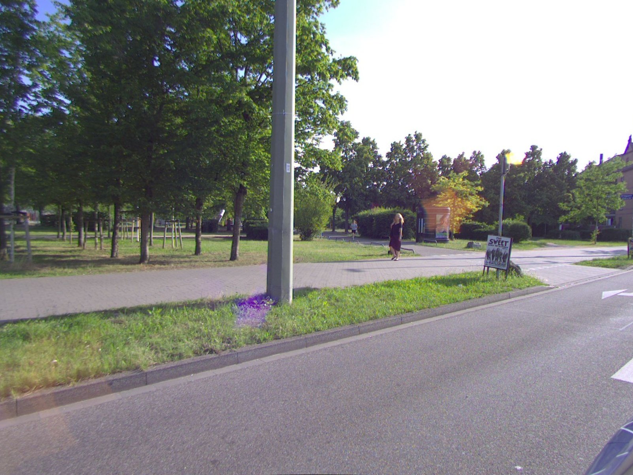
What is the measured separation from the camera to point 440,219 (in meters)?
29.0

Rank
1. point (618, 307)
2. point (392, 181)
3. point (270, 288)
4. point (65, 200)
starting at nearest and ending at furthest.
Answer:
point (270, 288) → point (618, 307) → point (65, 200) → point (392, 181)

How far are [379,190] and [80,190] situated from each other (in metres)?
52.7

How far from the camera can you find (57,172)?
37.5 feet

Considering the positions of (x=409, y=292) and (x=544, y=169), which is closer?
(x=409, y=292)

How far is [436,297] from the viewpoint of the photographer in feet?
25.2

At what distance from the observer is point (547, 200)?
2148 inches

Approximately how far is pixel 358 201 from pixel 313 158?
110 feet

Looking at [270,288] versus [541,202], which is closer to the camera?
[270,288]

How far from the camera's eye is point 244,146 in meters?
12.5

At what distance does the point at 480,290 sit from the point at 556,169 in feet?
186

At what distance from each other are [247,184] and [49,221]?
38532mm

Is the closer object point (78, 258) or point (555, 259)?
point (78, 258)

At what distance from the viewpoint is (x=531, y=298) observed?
28.8 ft

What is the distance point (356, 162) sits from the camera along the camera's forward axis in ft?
159

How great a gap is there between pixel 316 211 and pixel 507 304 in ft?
73.9

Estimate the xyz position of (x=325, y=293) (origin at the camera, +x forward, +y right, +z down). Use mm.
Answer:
(7535, 167, 1026)

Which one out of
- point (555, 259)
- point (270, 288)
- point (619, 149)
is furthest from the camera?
point (619, 149)

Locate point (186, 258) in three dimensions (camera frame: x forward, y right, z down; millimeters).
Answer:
(12688, -4195, 659)

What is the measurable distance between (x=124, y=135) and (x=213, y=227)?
32299mm

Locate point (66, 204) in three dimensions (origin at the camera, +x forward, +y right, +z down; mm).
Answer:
(18307, -11645, -1500)

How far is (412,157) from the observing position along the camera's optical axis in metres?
52.4

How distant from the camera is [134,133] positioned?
31.7 ft
